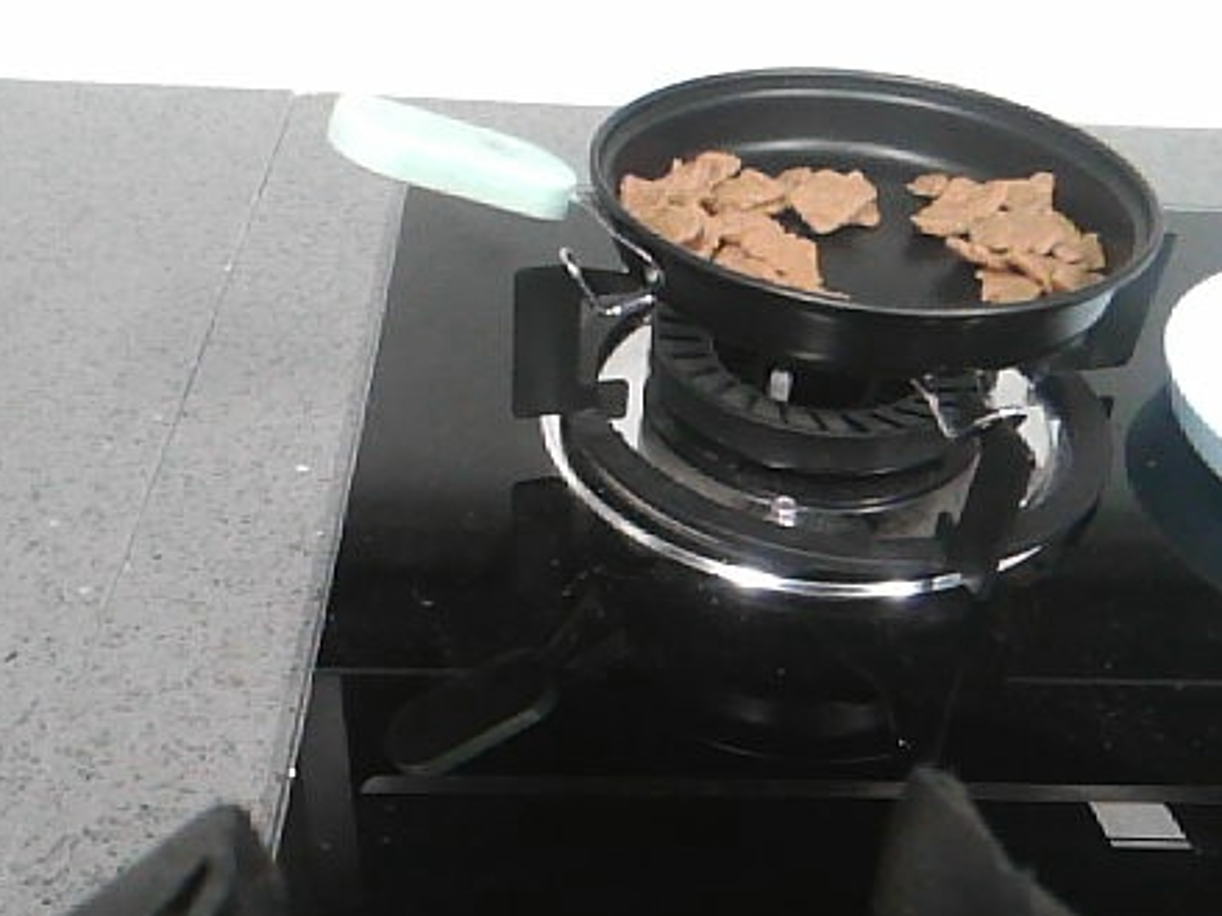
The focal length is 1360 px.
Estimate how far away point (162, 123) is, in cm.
62.0
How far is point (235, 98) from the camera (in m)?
0.64
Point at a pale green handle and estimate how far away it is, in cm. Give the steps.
Pixel: (413, 146)
Opposite edges: (332, 122), (573, 191)
Apparent span = √((573 − 332)² + (191 − 122)²) = 251 px
Actual span ≈ 6.2 cm
Depth = focal length × actual span ÷ apparent span = 1360 × 6.2 ÷ 251 = 33.6 cm
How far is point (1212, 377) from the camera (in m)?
0.46
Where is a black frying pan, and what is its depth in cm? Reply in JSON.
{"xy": [914, 318], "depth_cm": 33.8}
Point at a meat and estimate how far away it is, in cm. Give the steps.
Pixel: (1006, 229)
Opposite edges: (942, 238), (1098, 238)
Apparent span = 1098 − 942 = 156 px
Actual span ≈ 4.5 cm
Depth = focal length × actual span ÷ apparent span = 1360 × 4.5 ÷ 156 = 39.2 cm
